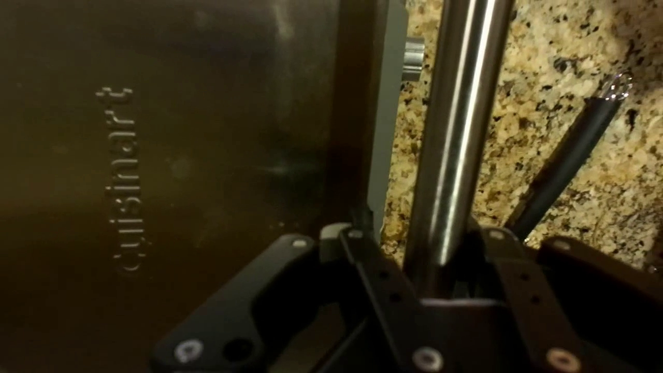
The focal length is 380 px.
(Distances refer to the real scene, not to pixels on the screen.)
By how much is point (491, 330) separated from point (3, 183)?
17.7 cm

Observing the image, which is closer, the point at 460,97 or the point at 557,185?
the point at 460,97

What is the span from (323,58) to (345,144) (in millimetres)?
40

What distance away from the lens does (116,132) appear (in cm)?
14.7

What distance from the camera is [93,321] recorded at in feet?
0.57

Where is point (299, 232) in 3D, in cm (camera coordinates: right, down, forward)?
(-1.7, 2.1, 18.2)

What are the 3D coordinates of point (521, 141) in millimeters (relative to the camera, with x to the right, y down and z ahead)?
(174, -42, 352)

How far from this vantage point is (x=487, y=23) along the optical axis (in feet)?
0.36

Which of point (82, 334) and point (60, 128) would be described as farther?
point (82, 334)

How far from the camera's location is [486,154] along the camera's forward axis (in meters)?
0.35

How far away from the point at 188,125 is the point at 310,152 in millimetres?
52

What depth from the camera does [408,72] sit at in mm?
253

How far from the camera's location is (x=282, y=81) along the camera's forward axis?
15.5 centimetres

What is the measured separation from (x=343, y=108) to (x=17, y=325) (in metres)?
0.17

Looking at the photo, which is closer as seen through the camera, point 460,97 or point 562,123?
point 460,97

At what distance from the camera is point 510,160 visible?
1.171 ft

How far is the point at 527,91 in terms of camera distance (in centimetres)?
33.5

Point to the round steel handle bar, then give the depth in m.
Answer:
(458, 124), 0.117 m
